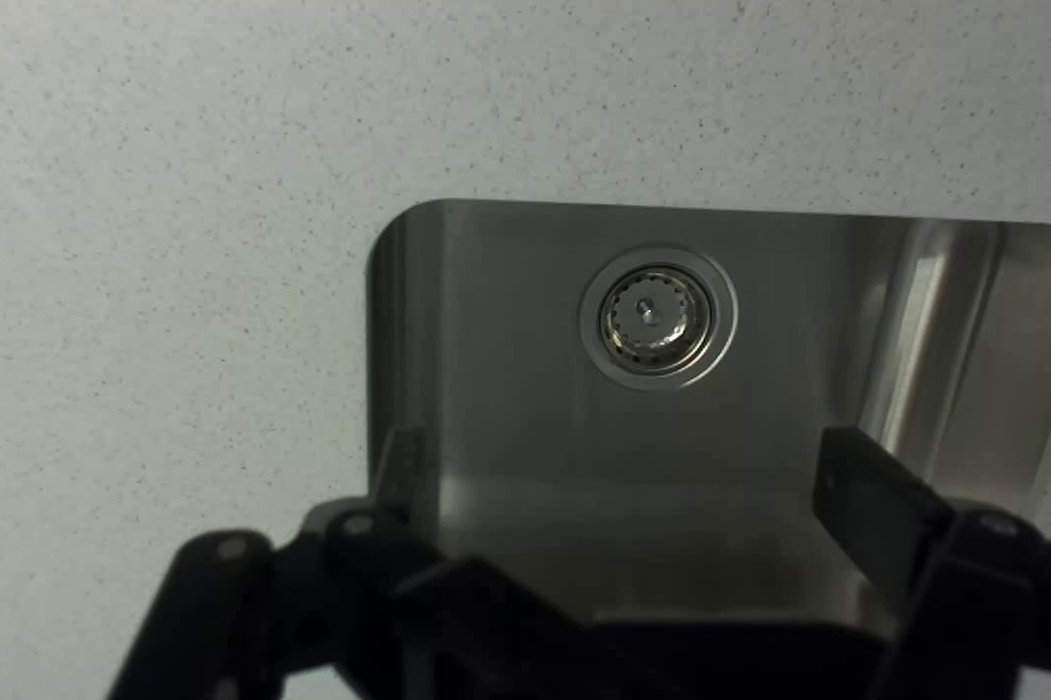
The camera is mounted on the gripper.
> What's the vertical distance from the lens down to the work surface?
14.7 inches
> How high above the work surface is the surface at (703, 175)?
0.0 inches
